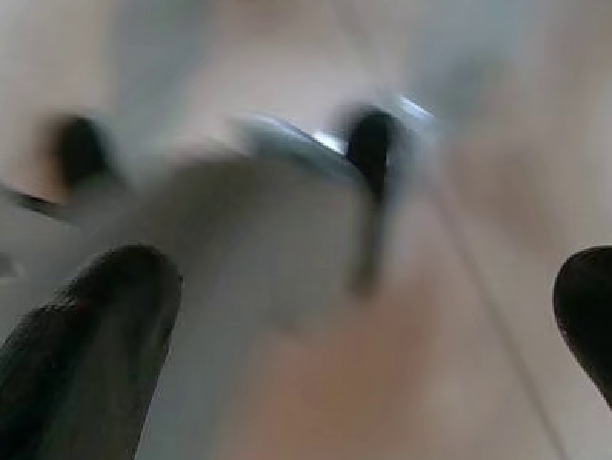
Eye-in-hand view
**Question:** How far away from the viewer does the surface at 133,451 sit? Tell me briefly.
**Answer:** Roughly 9.0 centimetres.

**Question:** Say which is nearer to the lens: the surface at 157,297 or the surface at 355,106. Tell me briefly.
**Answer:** The surface at 157,297 is closer to the camera.

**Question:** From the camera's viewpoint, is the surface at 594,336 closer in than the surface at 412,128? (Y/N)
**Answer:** Y

